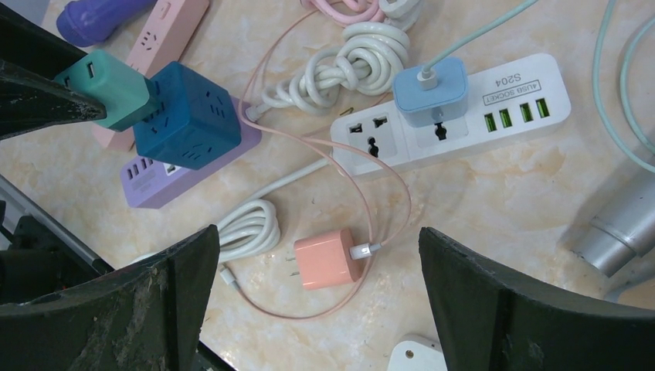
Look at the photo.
- In 'the pink power strip is ___ the camera than the plug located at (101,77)', which phrase, farther from or closer to, would make the sentence right?
= farther from
- If the gripper shifted slightly left, as seen from its camera, would its distance to the pink power strip become smaller or larger?
= smaller
- With only the camera's flash as light, would the pink power strip receive less flash light than the plug?
= yes
- Relative to the plug, is steering to the left a move toward or away from it?
= toward
